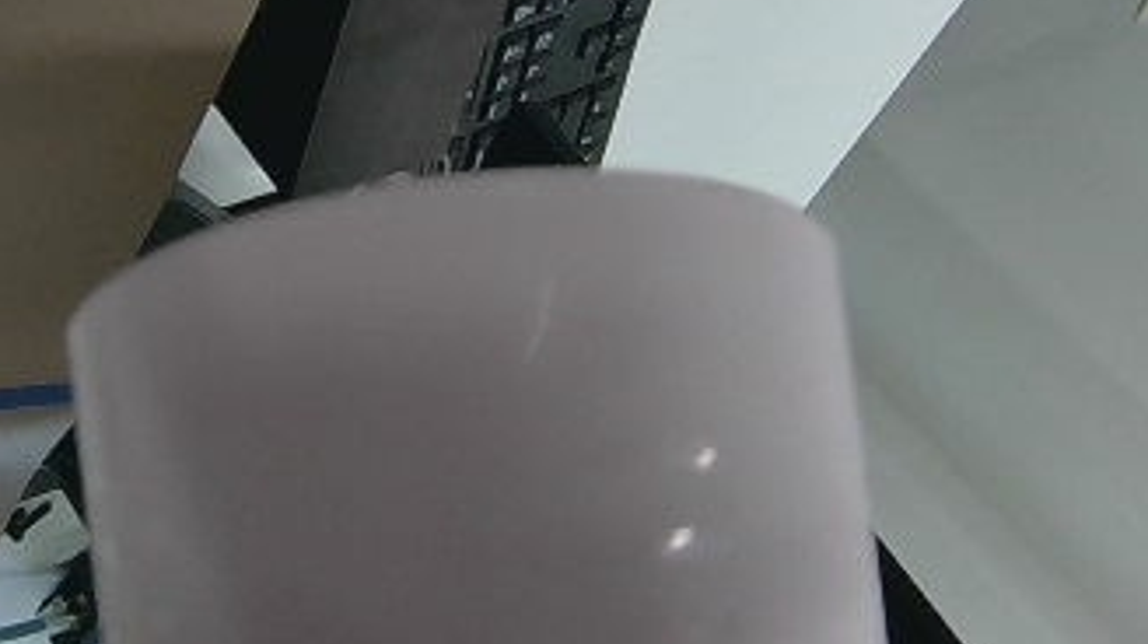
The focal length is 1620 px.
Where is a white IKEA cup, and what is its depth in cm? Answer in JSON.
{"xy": [495, 638], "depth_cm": 11.2}
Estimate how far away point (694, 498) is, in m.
0.12
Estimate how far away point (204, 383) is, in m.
0.12
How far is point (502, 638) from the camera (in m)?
0.11
